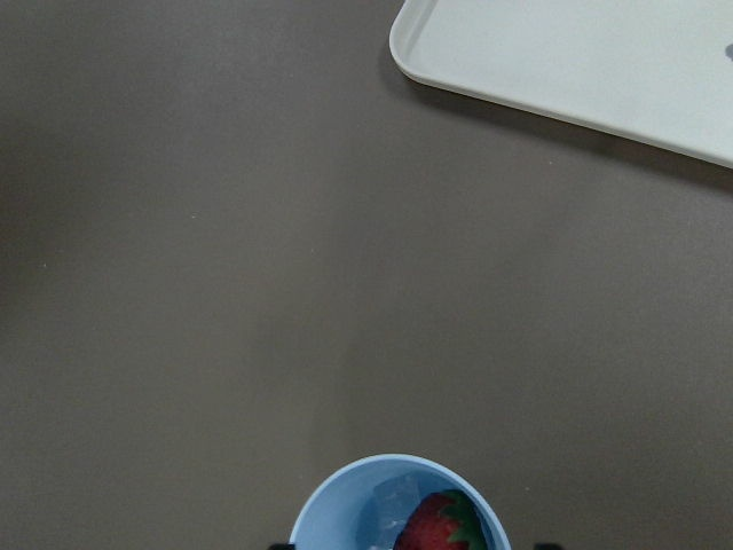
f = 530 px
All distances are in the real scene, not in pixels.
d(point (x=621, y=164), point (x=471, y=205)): 0.085 metres
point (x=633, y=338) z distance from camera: 0.262 metres
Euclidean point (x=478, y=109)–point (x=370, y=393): 0.180 metres
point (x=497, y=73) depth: 0.324 metres
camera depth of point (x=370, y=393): 0.278 metres
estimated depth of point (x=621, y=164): 0.292 metres
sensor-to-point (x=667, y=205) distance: 0.281 metres
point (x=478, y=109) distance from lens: 0.321 metres
